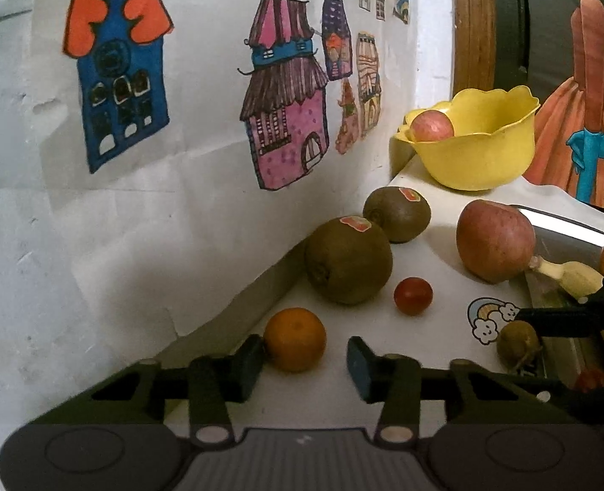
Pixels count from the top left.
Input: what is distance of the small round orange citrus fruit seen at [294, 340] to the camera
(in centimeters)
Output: 14.8
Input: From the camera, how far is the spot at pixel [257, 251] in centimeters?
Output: 16.1
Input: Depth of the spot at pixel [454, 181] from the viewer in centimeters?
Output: 36.6
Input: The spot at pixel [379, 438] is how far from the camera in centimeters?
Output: 5.4
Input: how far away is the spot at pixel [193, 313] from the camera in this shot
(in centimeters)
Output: 12.5
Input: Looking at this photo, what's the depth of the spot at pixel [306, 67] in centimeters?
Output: 16.4
